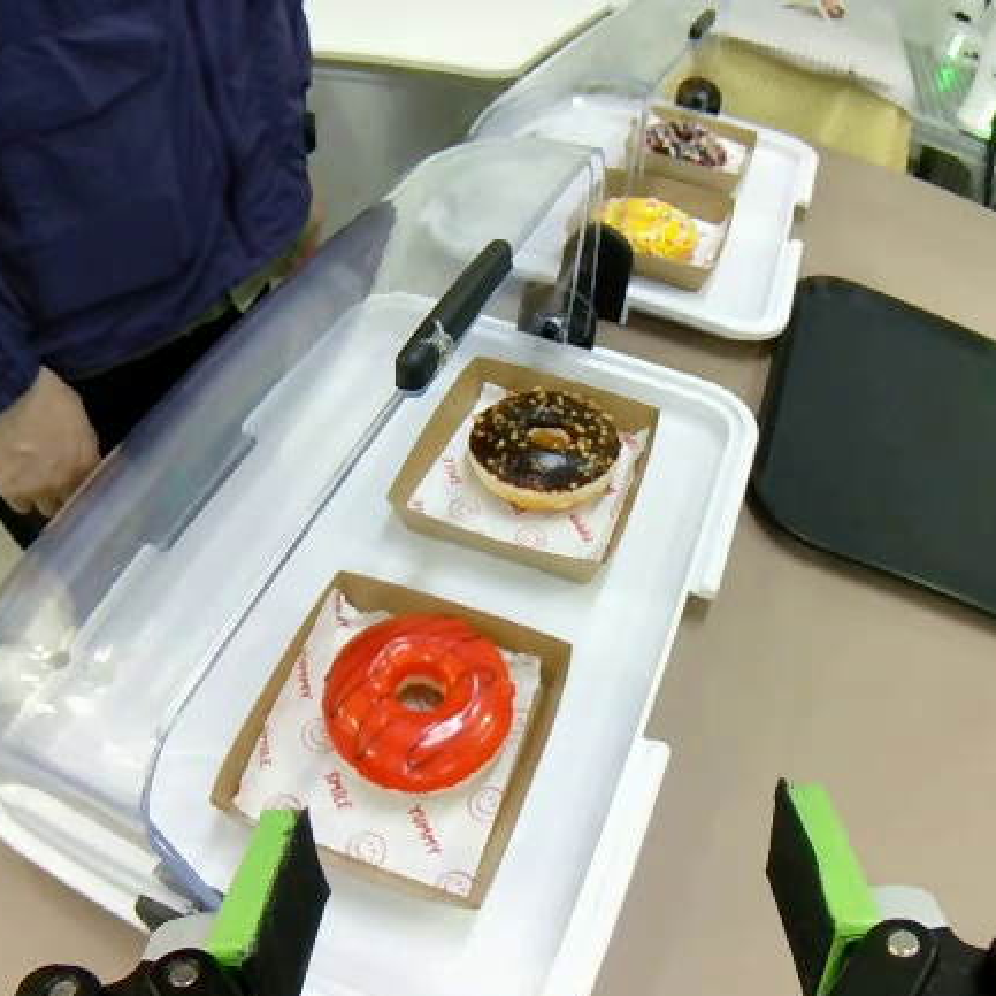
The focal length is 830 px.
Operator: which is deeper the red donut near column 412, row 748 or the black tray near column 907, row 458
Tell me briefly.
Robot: the black tray
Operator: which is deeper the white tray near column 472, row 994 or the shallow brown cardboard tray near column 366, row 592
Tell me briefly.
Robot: the shallow brown cardboard tray
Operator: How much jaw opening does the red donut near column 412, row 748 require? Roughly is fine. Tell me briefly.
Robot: 4 inches
